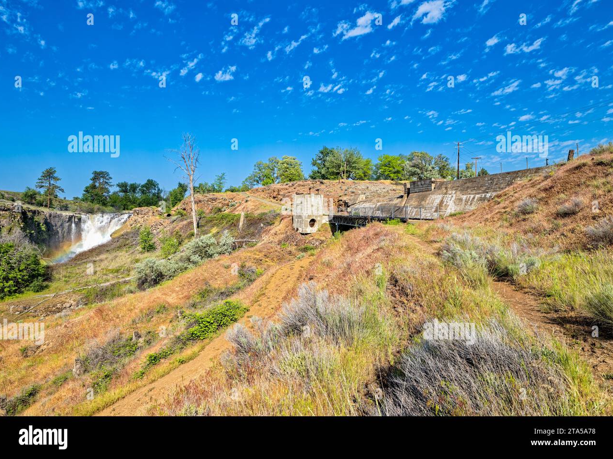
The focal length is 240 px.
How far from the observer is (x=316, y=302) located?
5468 mm

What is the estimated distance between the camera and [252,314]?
10320 millimetres

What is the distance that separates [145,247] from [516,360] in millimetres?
37790

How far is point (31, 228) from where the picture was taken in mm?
31473

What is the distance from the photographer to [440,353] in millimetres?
2685

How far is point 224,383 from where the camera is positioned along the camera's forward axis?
12.4 ft

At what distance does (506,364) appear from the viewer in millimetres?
2271

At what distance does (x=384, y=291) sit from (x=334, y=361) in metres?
3.18

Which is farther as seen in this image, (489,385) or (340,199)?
(340,199)

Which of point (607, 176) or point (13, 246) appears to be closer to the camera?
point (607, 176)

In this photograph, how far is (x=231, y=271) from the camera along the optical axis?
692 inches

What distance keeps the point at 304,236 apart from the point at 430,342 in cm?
2111

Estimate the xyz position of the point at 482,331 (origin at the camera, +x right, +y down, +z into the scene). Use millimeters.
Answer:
(1988, 1151, 2699)

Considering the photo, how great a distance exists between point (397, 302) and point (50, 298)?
2396 centimetres

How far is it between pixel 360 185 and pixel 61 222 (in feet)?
174

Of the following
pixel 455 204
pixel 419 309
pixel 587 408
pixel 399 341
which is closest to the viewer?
pixel 587 408

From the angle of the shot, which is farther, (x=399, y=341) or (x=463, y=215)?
(x=463, y=215)

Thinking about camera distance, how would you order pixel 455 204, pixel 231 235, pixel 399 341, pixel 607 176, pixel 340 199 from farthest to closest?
pixel 340 199
pixel 231 235
pixel 455 204
pixel 607 176
pixel 399 341

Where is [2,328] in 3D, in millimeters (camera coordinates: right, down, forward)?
(-16920, 5528, 13429)

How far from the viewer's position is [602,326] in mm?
3195

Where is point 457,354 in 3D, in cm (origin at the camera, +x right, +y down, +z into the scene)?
(163, 134, 257)

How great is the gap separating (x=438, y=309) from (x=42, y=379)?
47.8 feet

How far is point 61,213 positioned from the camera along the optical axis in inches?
1569
